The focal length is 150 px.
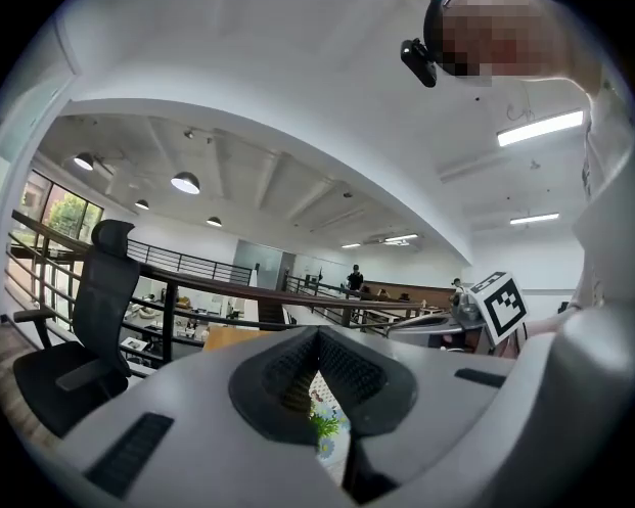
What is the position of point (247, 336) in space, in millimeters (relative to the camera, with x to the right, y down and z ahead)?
(-344, 412, 674)

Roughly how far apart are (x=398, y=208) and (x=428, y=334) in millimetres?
1533

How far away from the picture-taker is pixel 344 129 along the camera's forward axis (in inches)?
43.27

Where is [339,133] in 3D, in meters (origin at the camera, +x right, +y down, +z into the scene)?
(0.185, -0.989, 1.066)

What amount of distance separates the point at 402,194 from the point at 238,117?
1518 millimetres

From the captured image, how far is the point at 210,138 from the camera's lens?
218.4cm

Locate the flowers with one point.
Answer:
(325, 423)

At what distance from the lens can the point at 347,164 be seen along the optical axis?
104.1cm

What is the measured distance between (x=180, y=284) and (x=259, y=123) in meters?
1.08

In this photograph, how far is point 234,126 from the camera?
78.0cm

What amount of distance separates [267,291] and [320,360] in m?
0.91

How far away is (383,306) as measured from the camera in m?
1.43

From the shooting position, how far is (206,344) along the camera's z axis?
487 millimetres

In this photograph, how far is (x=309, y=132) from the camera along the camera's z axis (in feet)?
3.06

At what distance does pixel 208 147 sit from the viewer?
2.40 metres
